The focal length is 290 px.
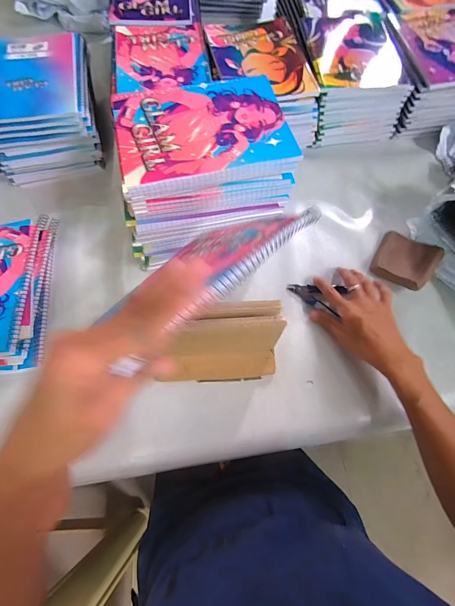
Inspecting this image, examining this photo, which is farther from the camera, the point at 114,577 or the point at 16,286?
the point at 114,577

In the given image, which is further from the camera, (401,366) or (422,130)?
(422,130)

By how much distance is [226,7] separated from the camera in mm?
727

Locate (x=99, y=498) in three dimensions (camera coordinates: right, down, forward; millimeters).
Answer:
(-463, 712, 1071)

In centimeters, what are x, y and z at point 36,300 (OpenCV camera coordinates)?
(-26.9, -0.4, 41.5)

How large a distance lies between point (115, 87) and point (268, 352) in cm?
47.4

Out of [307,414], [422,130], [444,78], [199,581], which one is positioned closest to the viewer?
[199,581]

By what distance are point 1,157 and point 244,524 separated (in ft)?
2.097

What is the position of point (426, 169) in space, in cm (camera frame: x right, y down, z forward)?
(38.3, -25.7, 56.7)

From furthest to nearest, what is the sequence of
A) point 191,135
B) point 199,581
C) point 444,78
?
1. point 444,78
2. point 191,135
3. point 199,581

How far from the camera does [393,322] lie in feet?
1.283

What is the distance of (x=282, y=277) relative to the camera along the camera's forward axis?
471 mm

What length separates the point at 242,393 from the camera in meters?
0.398

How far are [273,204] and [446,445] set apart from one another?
1.124ft

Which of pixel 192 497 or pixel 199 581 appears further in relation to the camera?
pixel 192 497

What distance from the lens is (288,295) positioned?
45.6cm

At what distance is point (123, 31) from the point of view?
514 millimetres

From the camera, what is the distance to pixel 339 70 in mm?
493

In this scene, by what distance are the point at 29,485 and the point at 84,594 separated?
28.04 inches

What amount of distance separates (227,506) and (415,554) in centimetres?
102.2

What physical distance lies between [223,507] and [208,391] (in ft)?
0.498

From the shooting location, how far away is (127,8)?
1.796 ft

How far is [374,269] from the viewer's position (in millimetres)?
474
